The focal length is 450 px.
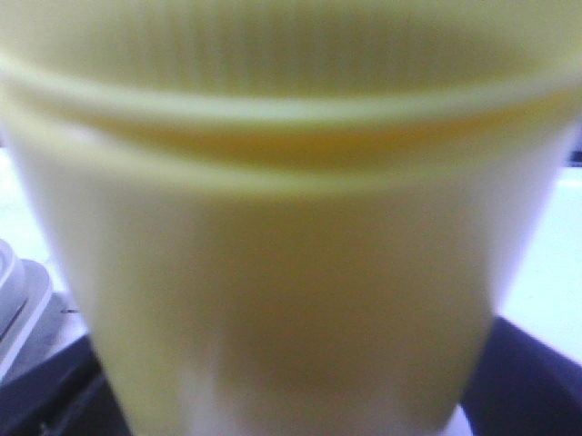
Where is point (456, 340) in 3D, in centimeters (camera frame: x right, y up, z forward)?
(6.1, -4.8, 16.4)

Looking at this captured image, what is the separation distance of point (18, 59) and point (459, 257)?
1.114 feet

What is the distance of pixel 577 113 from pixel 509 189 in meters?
0.108

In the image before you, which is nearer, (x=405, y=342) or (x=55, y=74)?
(x=405, y=342)

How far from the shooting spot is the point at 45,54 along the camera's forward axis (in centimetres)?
34.4

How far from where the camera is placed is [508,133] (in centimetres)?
32.6

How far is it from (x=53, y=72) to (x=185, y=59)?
0.324ft

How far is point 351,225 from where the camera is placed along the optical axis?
222 millimetres

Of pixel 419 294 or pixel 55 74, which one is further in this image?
pixel 55 74

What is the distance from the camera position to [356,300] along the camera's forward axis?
0.187 metres

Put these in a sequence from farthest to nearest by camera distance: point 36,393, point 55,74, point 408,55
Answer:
point 408,55, point 55,74, point 36,393

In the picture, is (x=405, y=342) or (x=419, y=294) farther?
(x=419, y=294)

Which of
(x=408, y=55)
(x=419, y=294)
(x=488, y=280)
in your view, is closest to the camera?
(x=419, y=294)

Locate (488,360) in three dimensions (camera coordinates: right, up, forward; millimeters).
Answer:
(49, -37, 109)

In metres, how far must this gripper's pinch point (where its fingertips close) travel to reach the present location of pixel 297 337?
0.061

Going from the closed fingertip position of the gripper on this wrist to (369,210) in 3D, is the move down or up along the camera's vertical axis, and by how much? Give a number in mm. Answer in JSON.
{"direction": "up", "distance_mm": 30}

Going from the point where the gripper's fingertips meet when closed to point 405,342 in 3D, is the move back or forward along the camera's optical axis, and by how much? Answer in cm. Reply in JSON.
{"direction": "back", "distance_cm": 2.9}

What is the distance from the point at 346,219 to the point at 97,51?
9.92 inches

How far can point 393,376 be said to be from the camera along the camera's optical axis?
76mm

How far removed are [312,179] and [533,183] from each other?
18.1 cm

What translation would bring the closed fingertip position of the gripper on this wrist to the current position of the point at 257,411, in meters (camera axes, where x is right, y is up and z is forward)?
(-0.012, -0.026, 0.010)

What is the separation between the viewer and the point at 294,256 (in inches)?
4.94

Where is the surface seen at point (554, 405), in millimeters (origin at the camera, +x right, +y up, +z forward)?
(55, -41, 93)

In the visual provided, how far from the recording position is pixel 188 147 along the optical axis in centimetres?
28.6

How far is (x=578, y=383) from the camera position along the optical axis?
0.290ft

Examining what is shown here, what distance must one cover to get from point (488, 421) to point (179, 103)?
0.962 feet

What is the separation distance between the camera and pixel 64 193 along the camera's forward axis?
0.300m
